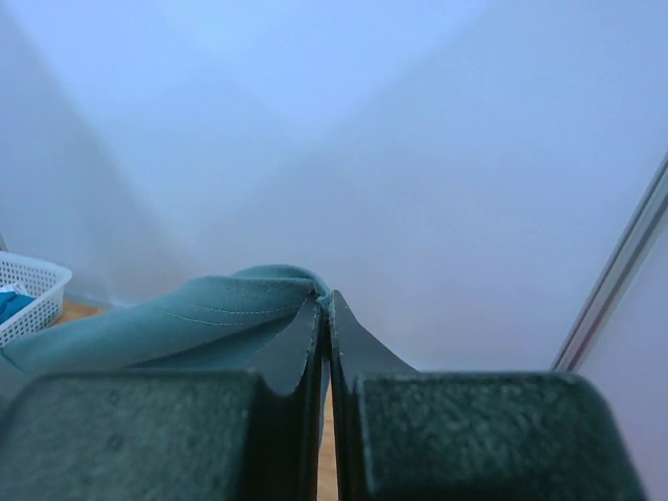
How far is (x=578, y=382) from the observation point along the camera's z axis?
34 mm

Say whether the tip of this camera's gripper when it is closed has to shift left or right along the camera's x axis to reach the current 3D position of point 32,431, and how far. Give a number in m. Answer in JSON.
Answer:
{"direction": "left", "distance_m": 0.022}

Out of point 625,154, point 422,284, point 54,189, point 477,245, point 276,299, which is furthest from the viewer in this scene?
point 54,189

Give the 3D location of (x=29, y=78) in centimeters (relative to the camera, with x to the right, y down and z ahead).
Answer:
(-50.2, -28.5, 66.9)

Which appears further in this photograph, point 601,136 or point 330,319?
point 601,136

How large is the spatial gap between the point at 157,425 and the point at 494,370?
0.833m

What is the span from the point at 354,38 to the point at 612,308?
550mm

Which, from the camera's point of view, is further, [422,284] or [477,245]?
[422,284]

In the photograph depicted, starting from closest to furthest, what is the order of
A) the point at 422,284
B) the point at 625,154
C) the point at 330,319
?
the point at 330,319
the point at 625,154
the point at 422,284

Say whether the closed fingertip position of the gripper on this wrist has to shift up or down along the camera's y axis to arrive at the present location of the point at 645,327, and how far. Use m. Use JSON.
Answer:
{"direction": "down", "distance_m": 0.090}

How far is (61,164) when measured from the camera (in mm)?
745

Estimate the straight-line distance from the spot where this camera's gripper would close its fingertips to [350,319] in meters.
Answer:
0.036

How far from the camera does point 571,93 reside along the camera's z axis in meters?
0.510

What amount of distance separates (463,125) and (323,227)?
27.2 cm

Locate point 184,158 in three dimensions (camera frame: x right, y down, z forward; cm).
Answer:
(-24.5, -15.3, 68.1)

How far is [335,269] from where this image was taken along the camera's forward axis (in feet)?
2.389

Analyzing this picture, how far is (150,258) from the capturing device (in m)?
0.815

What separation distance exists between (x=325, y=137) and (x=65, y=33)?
1.421 ft

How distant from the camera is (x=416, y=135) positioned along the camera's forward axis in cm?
57.9

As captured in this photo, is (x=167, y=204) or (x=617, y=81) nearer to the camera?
(x=617, y=81)

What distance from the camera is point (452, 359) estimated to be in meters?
0.775

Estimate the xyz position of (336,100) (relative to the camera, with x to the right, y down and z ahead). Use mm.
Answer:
(10, -212, 579)

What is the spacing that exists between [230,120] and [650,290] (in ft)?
2.134

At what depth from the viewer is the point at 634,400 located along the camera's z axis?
0.612 meters

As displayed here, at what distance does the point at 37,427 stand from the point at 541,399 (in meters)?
0.040

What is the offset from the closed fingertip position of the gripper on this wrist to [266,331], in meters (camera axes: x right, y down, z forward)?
(-0.024, 0.013, 0.013)

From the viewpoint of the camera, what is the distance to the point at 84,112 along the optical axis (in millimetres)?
679
